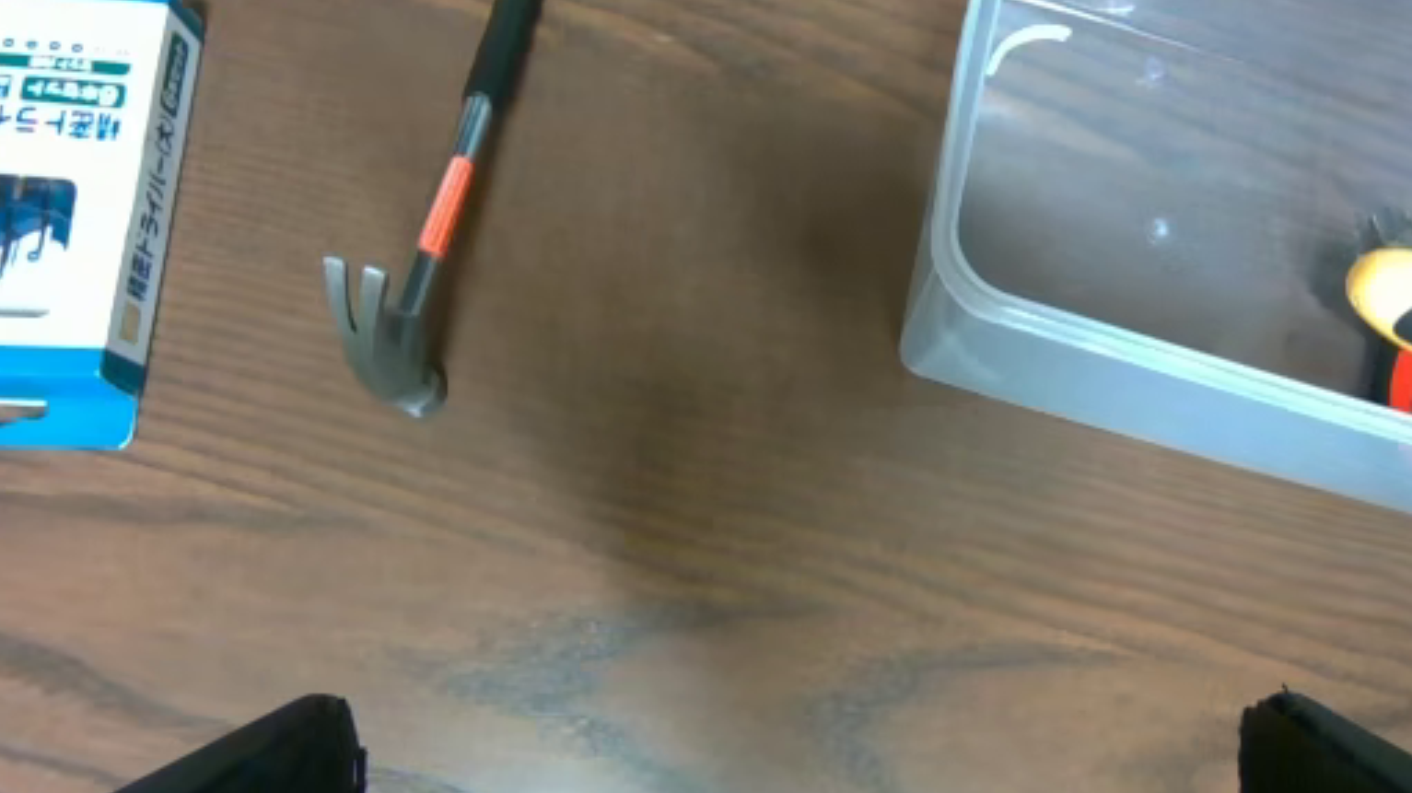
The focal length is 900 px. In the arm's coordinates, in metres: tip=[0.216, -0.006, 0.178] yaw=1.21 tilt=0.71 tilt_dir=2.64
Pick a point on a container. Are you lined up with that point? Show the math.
Container: pixel (1239, 81)
Going straight down, the gripper lands at: (721, 674)
Offset right in the picture ~ 0.195 m
Offset up in the picture ~ 0.228 m
Picture right, in the arm's axes = (cos(yaw), sin(yaw)) = (cos(1.21), sin(1.21)) = (0.353, 0.936)
Picture up, in the arm's axes = (-sin(yaw), cos(yaw)) = (-0.936, 0.353)
Move = offset right * picture right + offset up * picture up = 0.195 * (0.353, 0.936) + 0.228 * (-0.936, 0.353) = (-0.145, 0.263) m
Target = tip + move = (0.216, -0.006) + (-0.145, 0.263) = (0.071, 0.257) m
Length of the move = sqrt((-0.145)**2 + 0.263**2) = 0.300 m
Lined up (within 0.02 m)? 0.300 >= 0.02, so no
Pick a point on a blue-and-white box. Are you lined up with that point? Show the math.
Blue-and-white box: pixel (56, 59)
Going straight down, the gripper lands at: (721, 674)
Offset right in the picture ~ -0.215 m
Offset up in the picture ~ 0.183 m
Picture right, in the arm's axes = (cos(yaw), sin(yaw)) = (cos(1.21), sin(1.21)) = (0.353, 0.936)
Picture up, in the arm's axes = (-sin(yaw), cos(yaw)) = (-0.936, 0.353)
Move = offset right * picture right + offset up * picture up = -0.215 * (0.353, 0.936) + 0.183 * (-0.936, 0.353) = (-0.247, -0.137) m
Target = tip + move = (0.216, -0.006) + (-0.247, -0.137) = (-0.031, -0.143) m
Length of the move = sqrt((-0.247)**2 + (-0.137)**2) = 0.282 m
Lined up (within 0.02 m)? 0.282 >= 0.02, so no
